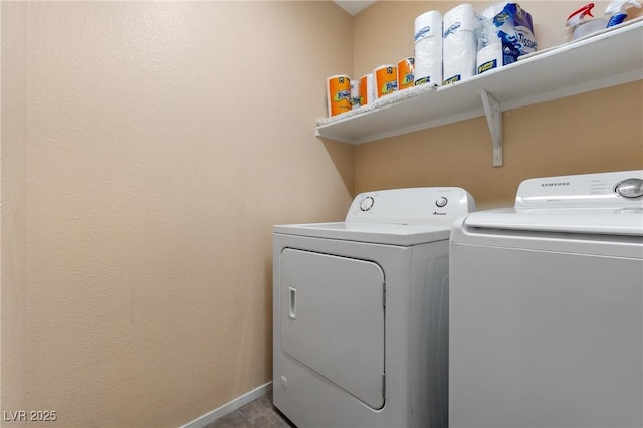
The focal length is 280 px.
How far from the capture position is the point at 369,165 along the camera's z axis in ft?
6.47

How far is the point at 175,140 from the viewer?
1219 mm

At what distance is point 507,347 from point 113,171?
53.8 inches

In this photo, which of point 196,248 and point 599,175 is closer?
point 599,175

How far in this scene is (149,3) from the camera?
1146 mm

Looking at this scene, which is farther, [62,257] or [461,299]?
[62,257]

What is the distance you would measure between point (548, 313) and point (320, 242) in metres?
0.72

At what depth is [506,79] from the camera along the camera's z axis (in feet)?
3.73

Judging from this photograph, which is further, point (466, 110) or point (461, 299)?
point (466, 110)

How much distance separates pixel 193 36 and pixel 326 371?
5.04ft

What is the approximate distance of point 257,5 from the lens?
58.8 inches

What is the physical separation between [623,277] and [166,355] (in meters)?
1.47

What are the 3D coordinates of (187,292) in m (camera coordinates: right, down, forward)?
(-0.59, 0.35, 1.25)

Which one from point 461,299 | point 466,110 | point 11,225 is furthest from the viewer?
point 466,110

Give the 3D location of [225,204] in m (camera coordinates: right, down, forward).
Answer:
(-0.46, -0.05, 1.37)

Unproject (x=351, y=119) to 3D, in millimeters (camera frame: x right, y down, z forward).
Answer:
(168, -538, 1608)

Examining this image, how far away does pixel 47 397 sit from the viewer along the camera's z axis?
0.94 meters

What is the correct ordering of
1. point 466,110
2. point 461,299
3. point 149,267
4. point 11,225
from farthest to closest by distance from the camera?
point 466,110, point 149,267, point 11,225, point 461,299

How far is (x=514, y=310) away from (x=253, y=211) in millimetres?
1165

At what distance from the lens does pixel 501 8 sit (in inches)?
44.0

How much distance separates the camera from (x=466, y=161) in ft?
4.89

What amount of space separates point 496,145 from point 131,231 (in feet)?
5.40

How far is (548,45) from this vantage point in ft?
4.09
